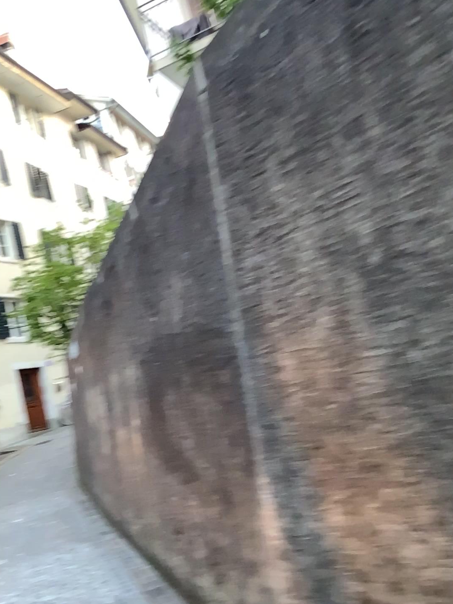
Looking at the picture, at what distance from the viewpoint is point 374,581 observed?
7.10 ft

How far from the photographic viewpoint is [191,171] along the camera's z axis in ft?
10.8

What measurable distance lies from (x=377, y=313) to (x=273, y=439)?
0.80 metres

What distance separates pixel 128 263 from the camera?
4995mm

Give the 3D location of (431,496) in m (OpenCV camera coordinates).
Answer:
(0.60, 0.57, 1.95)

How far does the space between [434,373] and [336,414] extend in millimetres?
481

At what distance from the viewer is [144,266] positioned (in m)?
4.48

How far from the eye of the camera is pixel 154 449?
4.65 metres

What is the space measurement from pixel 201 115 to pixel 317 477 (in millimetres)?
1717

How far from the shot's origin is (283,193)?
100 inches

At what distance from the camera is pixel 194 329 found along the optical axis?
348 centimetres

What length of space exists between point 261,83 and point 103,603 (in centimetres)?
364

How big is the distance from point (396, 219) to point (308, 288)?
0.49 m

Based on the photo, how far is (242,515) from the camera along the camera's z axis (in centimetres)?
305

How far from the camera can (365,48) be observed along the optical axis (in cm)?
213

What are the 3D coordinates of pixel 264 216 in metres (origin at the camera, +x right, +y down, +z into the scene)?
(0.15, -0.34, 2.66)

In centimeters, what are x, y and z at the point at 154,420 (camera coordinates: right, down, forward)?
(-49, 81, 455)

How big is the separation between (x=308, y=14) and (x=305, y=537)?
1.89m
